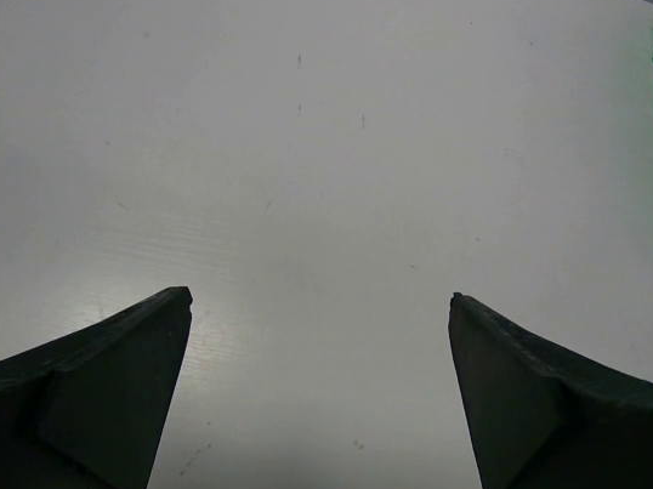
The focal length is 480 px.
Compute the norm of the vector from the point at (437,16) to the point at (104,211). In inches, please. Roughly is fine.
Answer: 16
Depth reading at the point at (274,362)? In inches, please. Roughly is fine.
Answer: 15
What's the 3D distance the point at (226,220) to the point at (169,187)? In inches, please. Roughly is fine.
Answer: 2
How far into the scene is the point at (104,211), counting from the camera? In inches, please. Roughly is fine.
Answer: 15
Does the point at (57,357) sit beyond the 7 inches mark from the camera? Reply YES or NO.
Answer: NO
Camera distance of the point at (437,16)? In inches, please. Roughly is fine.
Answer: 21
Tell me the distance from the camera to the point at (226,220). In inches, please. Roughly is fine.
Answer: 16
